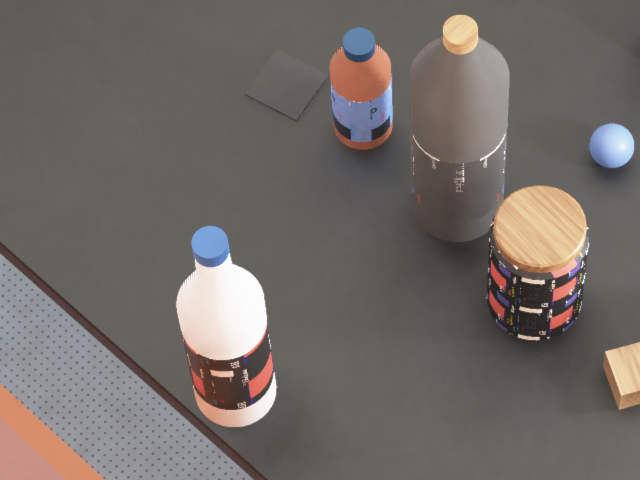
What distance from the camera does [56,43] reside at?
8.213ft

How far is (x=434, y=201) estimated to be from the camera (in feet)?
7.622

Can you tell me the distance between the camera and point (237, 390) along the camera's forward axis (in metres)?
2.231

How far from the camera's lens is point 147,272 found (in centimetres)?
238.1

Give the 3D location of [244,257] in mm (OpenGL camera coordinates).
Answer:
(-72, -17, -2384)

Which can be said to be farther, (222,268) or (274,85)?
(274,85)

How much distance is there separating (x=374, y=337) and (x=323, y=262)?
0.093m

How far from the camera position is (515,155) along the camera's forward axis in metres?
2.423

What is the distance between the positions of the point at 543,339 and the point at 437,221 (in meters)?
0.150

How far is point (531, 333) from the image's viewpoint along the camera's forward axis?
2313 millimetres

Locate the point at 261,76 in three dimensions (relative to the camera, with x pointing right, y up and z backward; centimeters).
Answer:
(-5.8, 16.2, -247.2)

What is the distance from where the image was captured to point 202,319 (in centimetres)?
212.6

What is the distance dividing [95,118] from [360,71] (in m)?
0.296

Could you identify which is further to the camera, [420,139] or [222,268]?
[420,139]

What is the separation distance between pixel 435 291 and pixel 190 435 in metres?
0.891

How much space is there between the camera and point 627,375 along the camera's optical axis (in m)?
2.277

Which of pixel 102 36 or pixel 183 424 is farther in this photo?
pixel 183 424
